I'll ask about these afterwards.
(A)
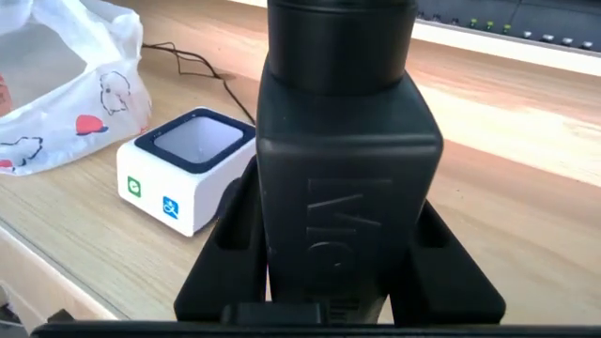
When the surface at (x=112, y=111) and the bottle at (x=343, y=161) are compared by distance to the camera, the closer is the bottle at (x=343, y=161).
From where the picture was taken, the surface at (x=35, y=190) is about 0.298 metres away.
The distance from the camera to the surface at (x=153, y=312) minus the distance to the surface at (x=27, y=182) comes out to -0.094 metres.
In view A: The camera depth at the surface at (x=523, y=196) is 0.410 metres.
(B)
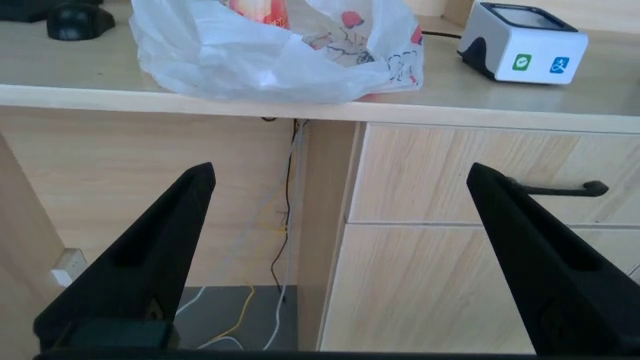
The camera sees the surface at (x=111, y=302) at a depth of 0.069 metres.
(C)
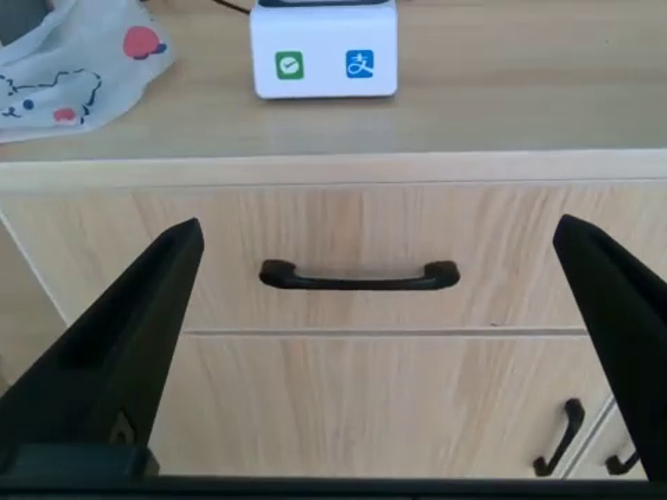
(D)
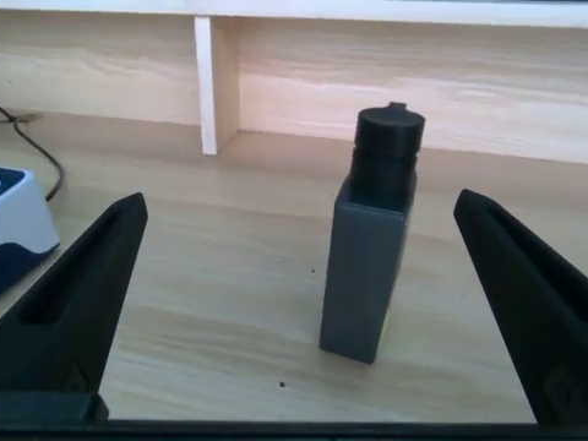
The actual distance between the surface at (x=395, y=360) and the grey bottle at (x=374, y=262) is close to 0.078 metres.
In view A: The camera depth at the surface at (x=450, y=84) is 0.485 metres.
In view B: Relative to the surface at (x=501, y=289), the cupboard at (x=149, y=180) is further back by 0.383 metres.
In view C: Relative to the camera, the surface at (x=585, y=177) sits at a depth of 0.264 metres.
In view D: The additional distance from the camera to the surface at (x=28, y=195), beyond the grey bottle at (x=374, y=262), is 0.078 metres.
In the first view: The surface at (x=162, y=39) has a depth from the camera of 0.770 metres.
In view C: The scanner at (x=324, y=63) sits 0.297 metres from the camera.
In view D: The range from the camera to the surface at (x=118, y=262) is 0.097 metres.
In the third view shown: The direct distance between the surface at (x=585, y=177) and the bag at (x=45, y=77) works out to 0.328 metres.
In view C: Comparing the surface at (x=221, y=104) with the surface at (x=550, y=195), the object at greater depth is the surface at (x=221, y=104).
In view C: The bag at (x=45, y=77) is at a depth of 0.277 metres.
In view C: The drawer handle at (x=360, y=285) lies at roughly 0.300 metres from the camera.
